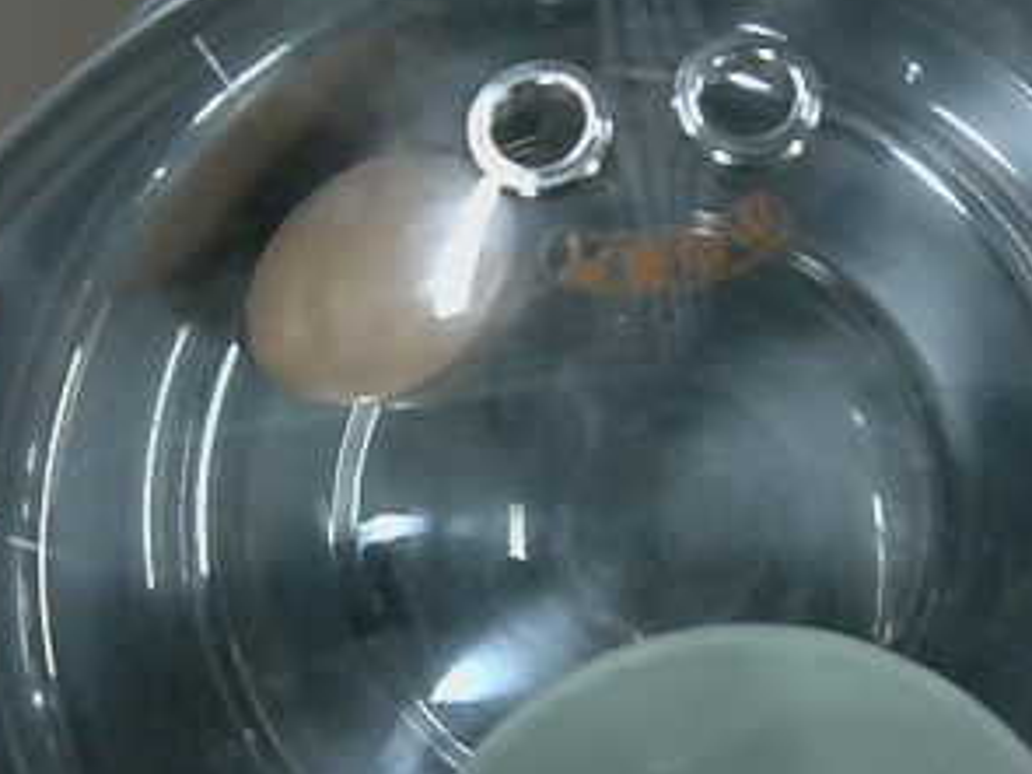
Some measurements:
Prompt: Sweeping your gaze from the left side of the picture, which of the lid or the tan oval egg at (376, 285) would you notice later?
Response: The lid.

Prompt: Imagine a barrier running down the left edge of the frame. Which would be nearer to it sideways, the tan oval egg at (376, 285) or the lid?
Response: The tan oval egg.

